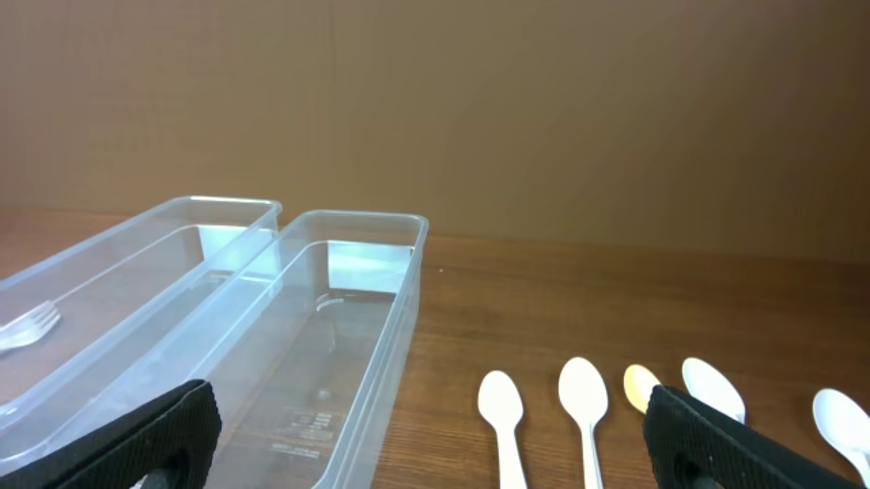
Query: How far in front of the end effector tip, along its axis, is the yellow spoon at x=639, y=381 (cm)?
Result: 20.3 cm
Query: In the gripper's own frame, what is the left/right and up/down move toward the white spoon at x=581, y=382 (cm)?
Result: right 11.7 cm / down 17.3 cm
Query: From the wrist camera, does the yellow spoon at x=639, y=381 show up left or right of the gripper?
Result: right
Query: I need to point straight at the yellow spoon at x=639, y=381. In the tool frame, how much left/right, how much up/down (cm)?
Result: right 16.6 cm / down 17.5 cm
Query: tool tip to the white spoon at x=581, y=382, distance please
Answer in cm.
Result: 28.9 cm
